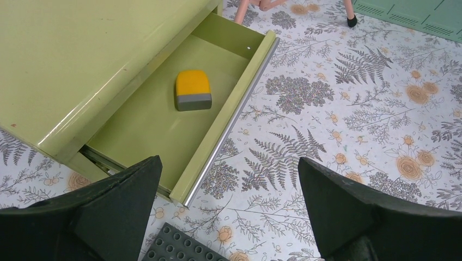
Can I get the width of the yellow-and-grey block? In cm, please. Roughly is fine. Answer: About 4 cm
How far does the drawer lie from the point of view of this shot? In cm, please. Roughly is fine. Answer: About 28 cm
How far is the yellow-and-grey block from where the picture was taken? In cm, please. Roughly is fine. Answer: About 30 cm
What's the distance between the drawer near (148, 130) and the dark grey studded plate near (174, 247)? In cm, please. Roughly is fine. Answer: About 15 cm
